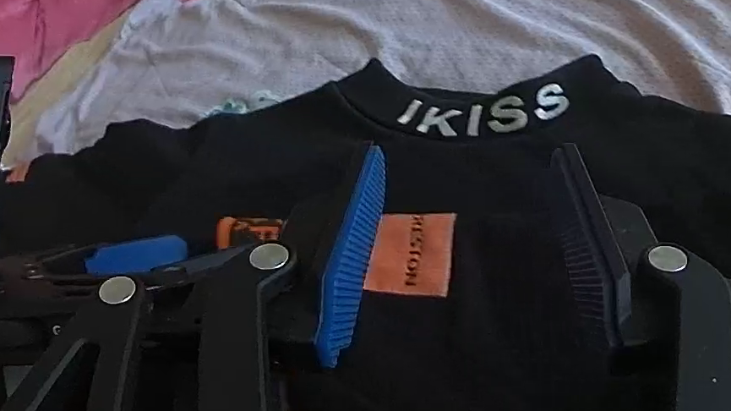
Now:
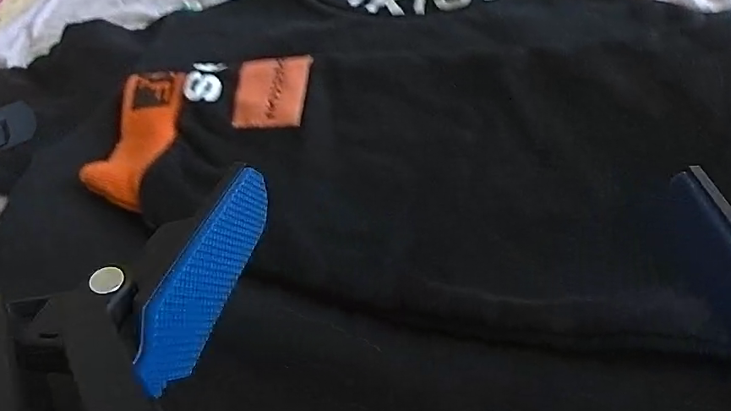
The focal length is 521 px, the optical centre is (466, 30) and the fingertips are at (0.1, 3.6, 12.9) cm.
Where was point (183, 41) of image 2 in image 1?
[231, 151]
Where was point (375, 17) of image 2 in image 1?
[426, 139]
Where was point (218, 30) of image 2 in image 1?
[266, 141]
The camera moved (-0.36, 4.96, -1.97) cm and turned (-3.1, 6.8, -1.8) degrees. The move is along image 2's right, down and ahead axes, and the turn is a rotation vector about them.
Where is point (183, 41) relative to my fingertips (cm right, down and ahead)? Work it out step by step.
Match in image 1: (231, 151)
Lens distortion: too large to triangulate
Estimated depth ≈ 30.5 cm
Right of the camera ≈ -18.5 cm
Down from the camera ≈ 0.7 cm
From the fingertips = (right, down, depth) − fingertips = (-18.5, 0.7, 30.5) − (0.1, 3.6, 12.9) = (-18.6, -2.9, 17.6) cm
Between the fingers? no
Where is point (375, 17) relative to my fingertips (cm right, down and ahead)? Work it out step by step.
Match in image 1: (426, 139)
Lens distortion: small
With the camera's turn undone = (426, 139) rotated by (3.1, -6.8, 1.8) degrees = (361, 109)
Parallax in y = 109 − 17 = 92 px
Pixels from centre = 109 − 30 = 79 px
Depth = (focal length × move down − pixels from centre × move ahead) / parallax = (521 × 4.96 − 79 × (-1.97)) / 92 = (2584.16 − (-155.63)) / 92 = 2739.79 / 92 = 29.8 cm
Right of the camera = (x − centre x) × depth / focal length = (375 − 466) × 29.8 / 521 = -5.2 cm
Down from the camera = (y − centre y) × depth / focal length = (17 − 30) × 29.8 / 521 = -0.7 cm
From the fingertips = (right, down, depth) − fingertips = (-5.2, -0.7, 29.8) − (0.1, 3.6, 12.9) = (-5.3, -4.3, 16.9) cm
Between the fingers? no
